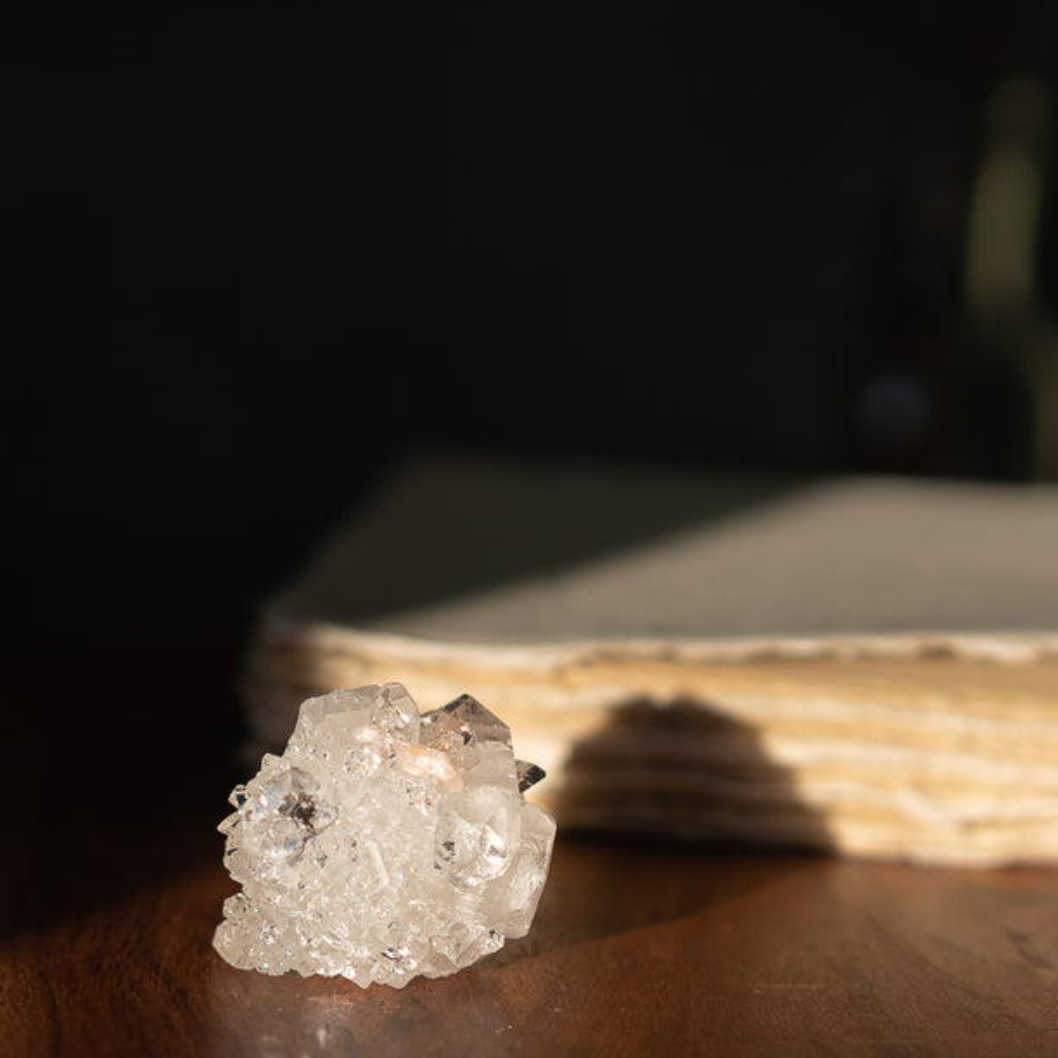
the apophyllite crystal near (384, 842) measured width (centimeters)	4.0
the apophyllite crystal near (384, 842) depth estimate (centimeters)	32.3
